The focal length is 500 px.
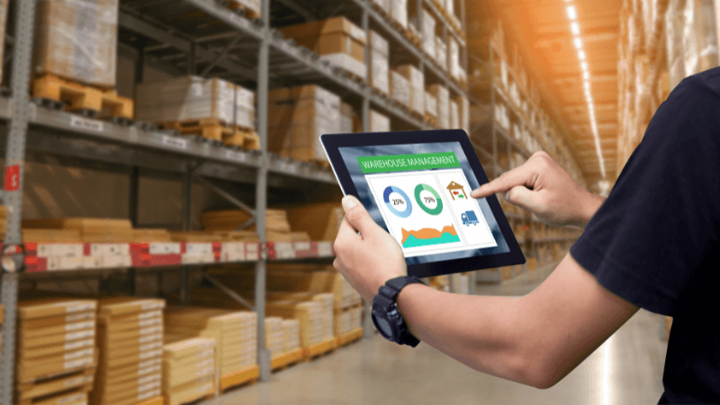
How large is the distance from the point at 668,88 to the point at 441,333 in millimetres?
4971

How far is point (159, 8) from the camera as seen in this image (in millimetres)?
4531

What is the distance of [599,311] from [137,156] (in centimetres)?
484

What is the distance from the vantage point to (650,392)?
12.9 ft

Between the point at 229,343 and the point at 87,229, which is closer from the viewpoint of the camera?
the point at 87,229

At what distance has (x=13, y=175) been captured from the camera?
269 centimetres

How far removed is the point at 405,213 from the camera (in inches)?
43.6

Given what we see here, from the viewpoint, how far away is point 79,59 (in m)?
2.95

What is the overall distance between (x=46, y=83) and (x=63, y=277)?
7.75 ft

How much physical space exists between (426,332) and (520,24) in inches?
608

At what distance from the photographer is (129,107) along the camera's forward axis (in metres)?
3.28

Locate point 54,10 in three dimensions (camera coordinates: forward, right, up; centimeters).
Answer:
(287, -176, 110)

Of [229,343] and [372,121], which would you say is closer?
[229,343]

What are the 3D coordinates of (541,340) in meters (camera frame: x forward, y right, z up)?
(0.74, 0.27, -0.20)

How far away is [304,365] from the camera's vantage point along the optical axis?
4.91 m

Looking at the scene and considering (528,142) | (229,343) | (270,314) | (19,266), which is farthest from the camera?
(528,142)

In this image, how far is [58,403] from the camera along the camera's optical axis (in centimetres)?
281

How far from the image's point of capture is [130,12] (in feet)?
16.0

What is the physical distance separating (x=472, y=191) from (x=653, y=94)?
6864 mm

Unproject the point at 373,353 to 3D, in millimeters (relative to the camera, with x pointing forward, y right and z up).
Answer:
(5371, 150, -1621)

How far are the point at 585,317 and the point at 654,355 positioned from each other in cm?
550

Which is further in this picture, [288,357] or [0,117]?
[288,357]

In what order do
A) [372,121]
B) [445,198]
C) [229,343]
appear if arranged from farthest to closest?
[372,121]
[229,343]
[445,198]
